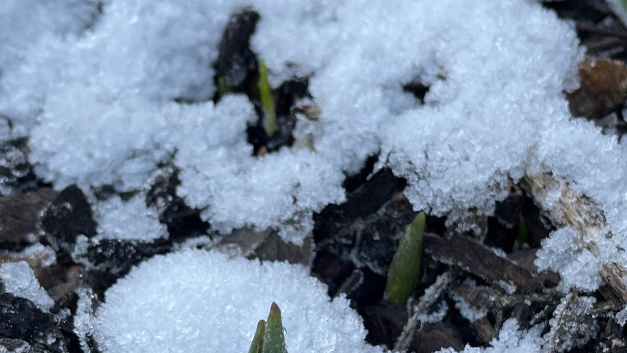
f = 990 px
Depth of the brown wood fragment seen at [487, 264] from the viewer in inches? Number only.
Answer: 10.0
